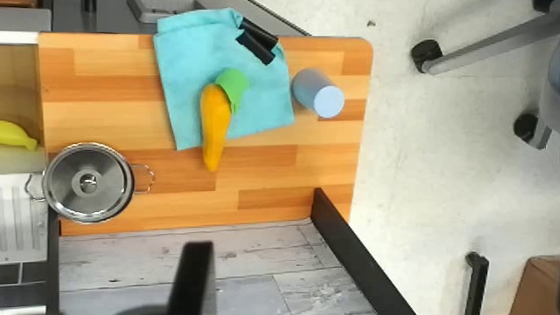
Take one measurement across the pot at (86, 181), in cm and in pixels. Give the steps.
Actual span ≈ 8.9 cm
Edge pixels: (71, 220), (108, 147)
Apparent span = √((108 - 71)² + (220 - 147)²) = 82 px
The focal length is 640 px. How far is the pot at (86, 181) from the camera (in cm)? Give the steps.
Depth = focal length · actual span / apparent span = 640 · 8.9 / 82 = 69.5 cm
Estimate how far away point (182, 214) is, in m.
0.765
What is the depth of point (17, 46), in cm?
76.1
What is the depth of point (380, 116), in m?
1.390
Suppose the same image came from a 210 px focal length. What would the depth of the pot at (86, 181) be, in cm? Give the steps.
Depth = focal length · actual span / apparent span = 210 · 8.9 / 82 = 22.8 cm
